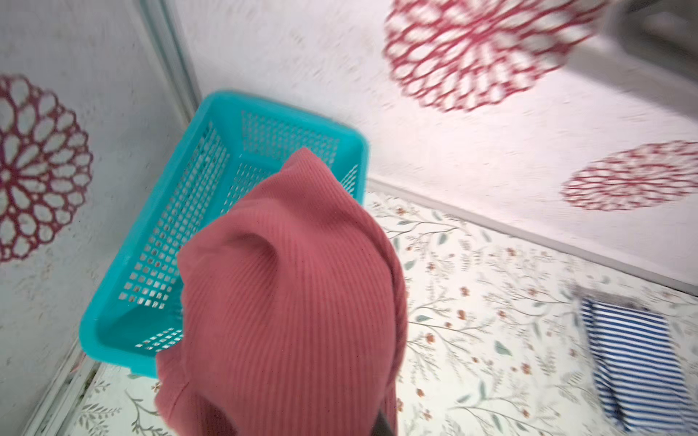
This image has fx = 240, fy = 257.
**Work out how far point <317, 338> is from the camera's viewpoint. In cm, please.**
Its depth is about 6.5 cm.

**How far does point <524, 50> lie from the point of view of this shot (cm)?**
Close to 27.4 cm.

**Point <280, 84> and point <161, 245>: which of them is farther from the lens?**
Looks like point <280, 84>.

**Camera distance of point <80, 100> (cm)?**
That's 27.0 cm.

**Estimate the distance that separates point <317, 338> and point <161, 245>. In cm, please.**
It's about 31.8 cm.

